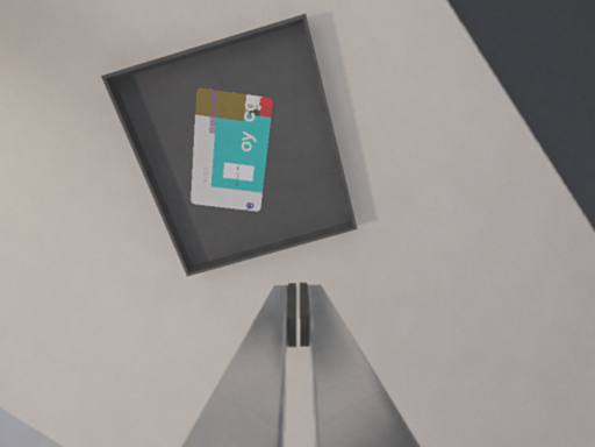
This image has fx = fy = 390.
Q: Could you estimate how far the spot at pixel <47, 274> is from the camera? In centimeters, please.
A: It's 32.4 centimeters away.
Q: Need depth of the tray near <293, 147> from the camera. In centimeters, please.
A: About 29.6 centimeters from the camera.
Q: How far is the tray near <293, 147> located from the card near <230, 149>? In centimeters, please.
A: Approximately 4.7 centimeters.
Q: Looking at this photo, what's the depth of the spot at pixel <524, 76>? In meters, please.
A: That's 0.953 meters.
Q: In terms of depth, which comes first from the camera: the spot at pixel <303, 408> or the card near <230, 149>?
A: the card near <230, 149>
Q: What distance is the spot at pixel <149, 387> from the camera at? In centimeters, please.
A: It's about 37.0 centimeters away.
